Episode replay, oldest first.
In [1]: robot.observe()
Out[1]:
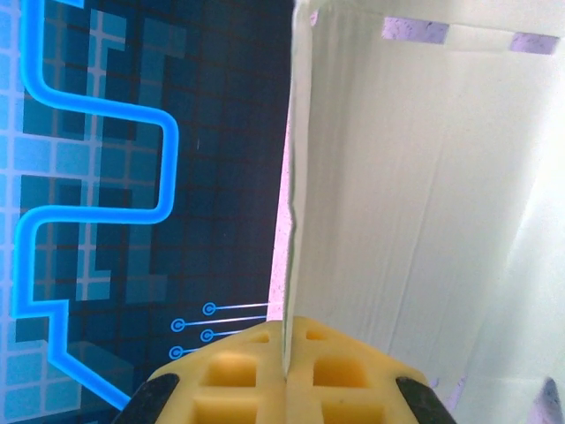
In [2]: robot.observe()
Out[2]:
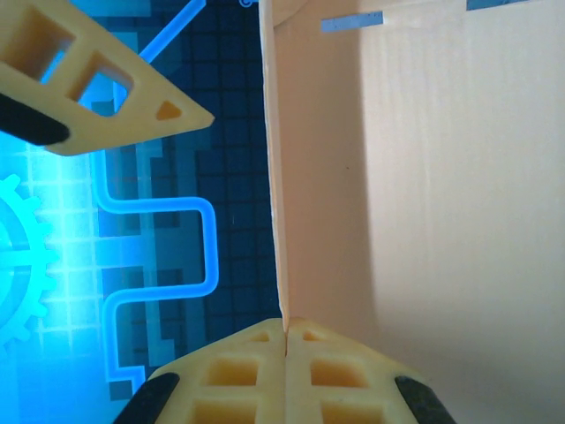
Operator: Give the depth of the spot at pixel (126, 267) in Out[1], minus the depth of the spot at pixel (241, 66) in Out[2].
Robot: -61 millimetres
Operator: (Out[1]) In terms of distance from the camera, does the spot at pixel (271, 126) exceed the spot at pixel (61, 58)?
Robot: Yes
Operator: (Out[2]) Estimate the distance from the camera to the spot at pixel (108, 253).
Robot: ~444 millimetres
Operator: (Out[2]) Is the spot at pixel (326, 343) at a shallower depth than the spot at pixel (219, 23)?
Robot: Yes
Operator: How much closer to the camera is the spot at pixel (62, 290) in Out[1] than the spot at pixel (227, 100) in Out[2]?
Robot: 88 millimetres
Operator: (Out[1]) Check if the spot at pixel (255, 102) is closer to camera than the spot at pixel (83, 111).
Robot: No
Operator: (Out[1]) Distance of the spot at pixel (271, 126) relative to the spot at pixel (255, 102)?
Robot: ~37 millimetres
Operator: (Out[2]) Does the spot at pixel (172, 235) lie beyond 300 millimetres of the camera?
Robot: Yes
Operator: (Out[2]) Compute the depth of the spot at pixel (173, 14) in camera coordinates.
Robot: ~447 millimetres
